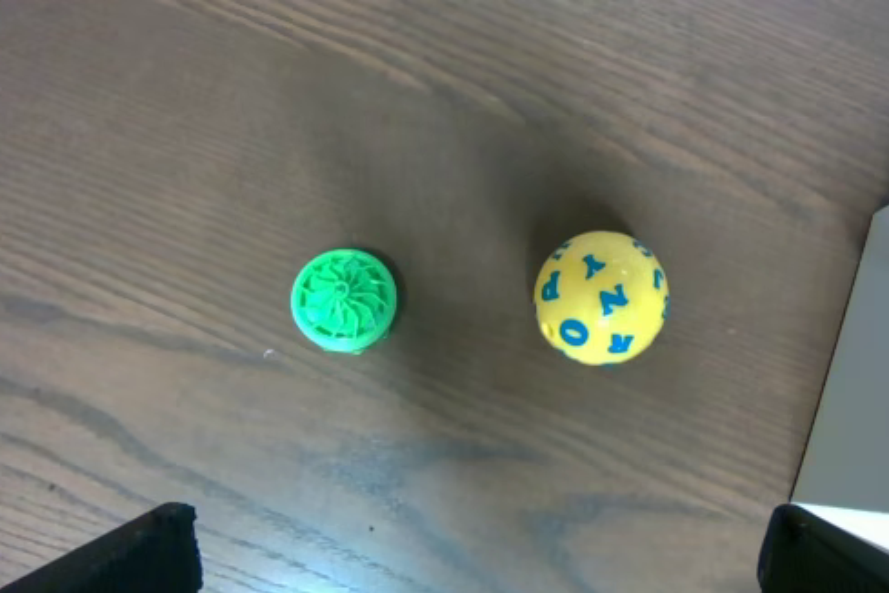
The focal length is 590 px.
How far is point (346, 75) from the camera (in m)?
0.35
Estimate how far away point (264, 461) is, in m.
0.30
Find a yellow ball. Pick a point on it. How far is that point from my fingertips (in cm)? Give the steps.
Where the fingertips would meet: at (466, 536), depth ≈ 9.5 cm
Yellow ball: at (602, 282), depth ≈ 26.3 cm
Forward = object depth - fingertip depth = 26.3 - 9.5 = 16.8 cm
Right of the fingertips ≈ 5.9 cm
Down from the fingertips ≈ -5.4 cm
Distance = sqrt(forward^2 + right^2 + down^2) = sqrt(16.8^2 + 5.9^2 + (-5.4)^2) = 18.6 cm
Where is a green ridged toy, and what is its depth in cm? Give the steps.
Location: (344, 297)
Opposite edges: (291, 301), (397, 301)
Size in the image = 397 - 291 = 106 px
Physical size ≈ 5.2 cm
Depth = focal length * physical size / size in the image = 590 * 5.2 / 106 = 28.9 cm
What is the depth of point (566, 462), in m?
0.31
